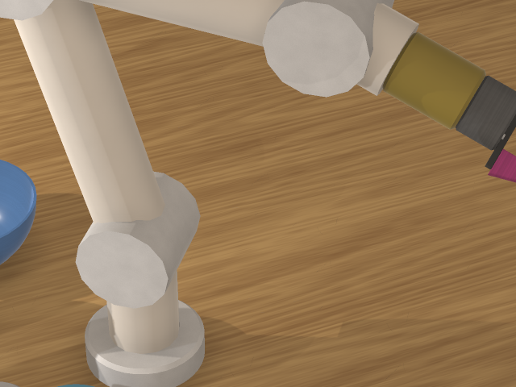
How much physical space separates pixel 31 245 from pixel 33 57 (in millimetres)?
423

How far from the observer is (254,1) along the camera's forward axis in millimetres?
1347

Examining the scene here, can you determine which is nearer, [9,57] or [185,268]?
[185,268]

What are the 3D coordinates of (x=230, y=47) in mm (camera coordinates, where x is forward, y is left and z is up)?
(2139, 38, 201)

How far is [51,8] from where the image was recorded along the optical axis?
4.514 ft

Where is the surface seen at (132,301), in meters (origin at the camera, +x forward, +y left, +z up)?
(1.532, 0.123, -0.107)

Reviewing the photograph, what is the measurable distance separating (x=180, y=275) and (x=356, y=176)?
0.28 metres

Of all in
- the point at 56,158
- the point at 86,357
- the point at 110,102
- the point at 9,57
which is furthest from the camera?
the point at 9,57

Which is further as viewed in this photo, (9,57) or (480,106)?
(9,57)

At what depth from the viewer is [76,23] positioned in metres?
1.39

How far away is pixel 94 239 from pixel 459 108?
15.09 inches

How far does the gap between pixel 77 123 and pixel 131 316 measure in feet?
0.76

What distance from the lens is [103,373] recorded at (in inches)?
62.83

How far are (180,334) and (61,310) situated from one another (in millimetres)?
159

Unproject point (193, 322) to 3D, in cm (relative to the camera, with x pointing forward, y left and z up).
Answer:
(163.4, 6.8, -13.5)

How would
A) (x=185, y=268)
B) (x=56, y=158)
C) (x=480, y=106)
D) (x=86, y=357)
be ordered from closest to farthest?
(x=480, y=106) → (x=86, y=357) → (x=185, y=268) → (x=56, y=158)

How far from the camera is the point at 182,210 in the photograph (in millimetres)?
1544

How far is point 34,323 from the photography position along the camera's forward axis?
5.526 feet

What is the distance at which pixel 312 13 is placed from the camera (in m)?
1.32

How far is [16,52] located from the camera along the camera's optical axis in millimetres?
2129

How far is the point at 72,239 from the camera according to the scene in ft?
5.91

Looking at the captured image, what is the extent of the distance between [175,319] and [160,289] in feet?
0.31
